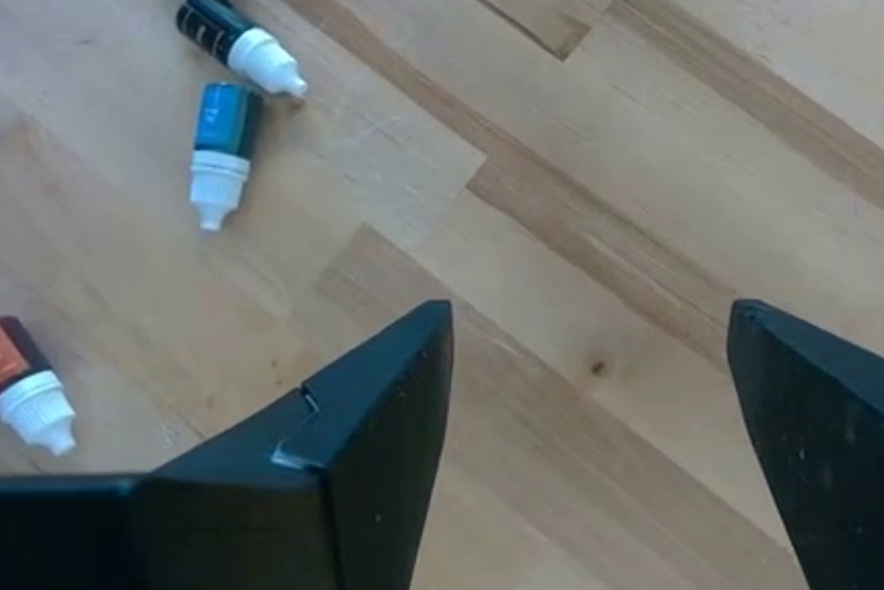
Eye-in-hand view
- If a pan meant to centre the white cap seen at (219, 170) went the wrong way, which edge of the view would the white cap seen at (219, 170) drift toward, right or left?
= left
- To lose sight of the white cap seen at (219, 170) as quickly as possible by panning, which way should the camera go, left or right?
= right
